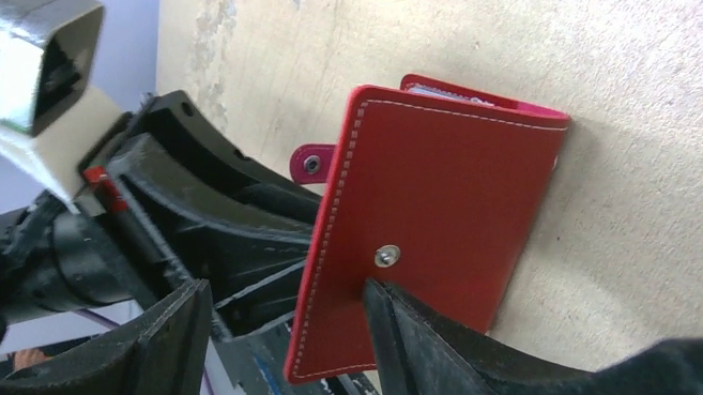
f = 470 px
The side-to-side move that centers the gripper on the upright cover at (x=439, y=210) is forty-five millimetres to the right.
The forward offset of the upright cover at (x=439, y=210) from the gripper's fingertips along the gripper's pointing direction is nine millimetres.
